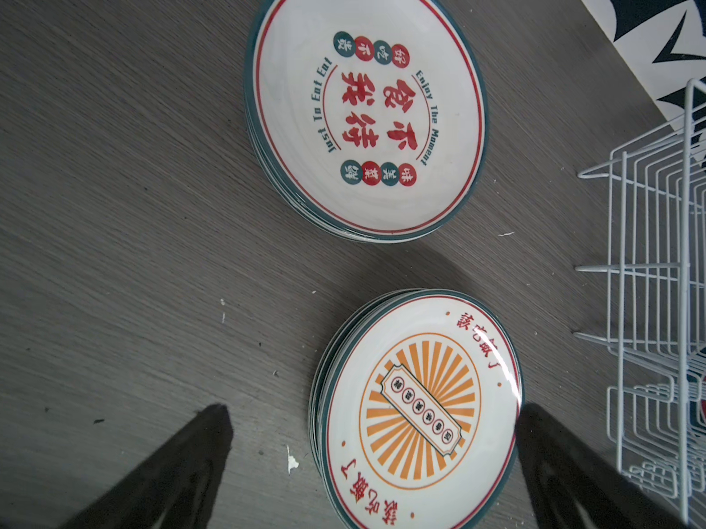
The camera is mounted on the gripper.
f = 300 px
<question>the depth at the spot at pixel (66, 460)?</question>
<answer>approximately 0.197 meters</answer>
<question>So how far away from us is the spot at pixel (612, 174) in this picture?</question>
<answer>approximately 0.380 meters</answer>
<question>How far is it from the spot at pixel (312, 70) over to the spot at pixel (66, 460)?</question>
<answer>approximately 0.289 meters</answer>
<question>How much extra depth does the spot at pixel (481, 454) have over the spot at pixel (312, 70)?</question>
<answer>approximately 0.036 meters</answer>
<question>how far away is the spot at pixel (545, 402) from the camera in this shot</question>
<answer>approximately 0.332 meters</answer>
